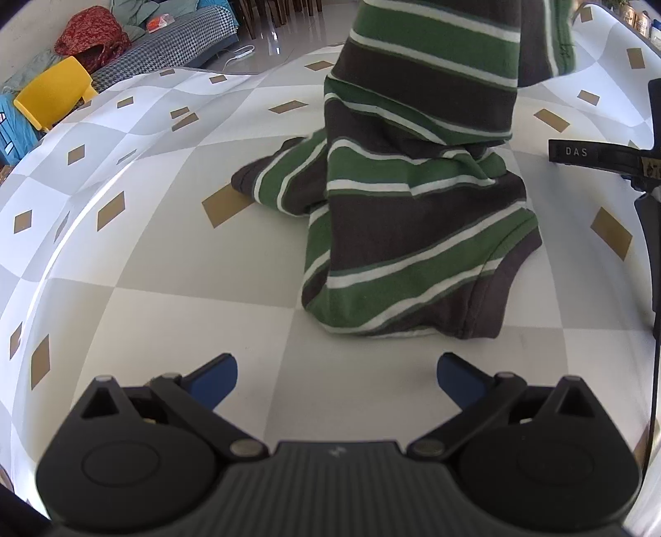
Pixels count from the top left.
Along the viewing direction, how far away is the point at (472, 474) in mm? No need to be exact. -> 48 millimeters
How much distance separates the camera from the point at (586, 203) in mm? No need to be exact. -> 208 millimeters
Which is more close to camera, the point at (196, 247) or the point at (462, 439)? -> the point at (462, 439)
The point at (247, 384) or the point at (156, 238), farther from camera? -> the point at (156, 238)
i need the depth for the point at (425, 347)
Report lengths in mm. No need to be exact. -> 165 millimeters
